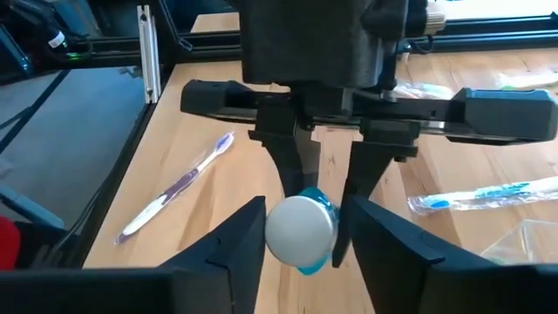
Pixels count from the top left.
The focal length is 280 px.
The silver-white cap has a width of 0.9 inches.
